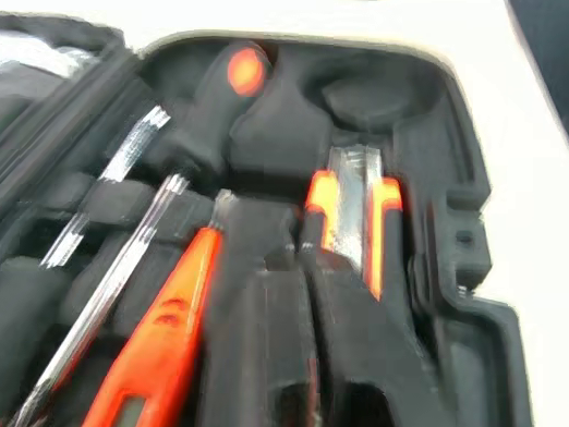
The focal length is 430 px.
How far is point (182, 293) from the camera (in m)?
0.112
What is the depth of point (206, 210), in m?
0.133
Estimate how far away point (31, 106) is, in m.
0.172
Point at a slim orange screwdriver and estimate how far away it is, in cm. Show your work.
Pixel: (160, 346)
Edge pixels: (118, 356), (189, 390)
Size in pixels = √((189 − 118)² + (390 − 356)²) = 79 px
Real size ≈ 1.8 cm
Depth = focal length × real size / size in pixels = 430 × 1.8 / 79 = 9.8 cm
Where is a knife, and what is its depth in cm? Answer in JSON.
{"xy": [353, 208], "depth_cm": 12.9}
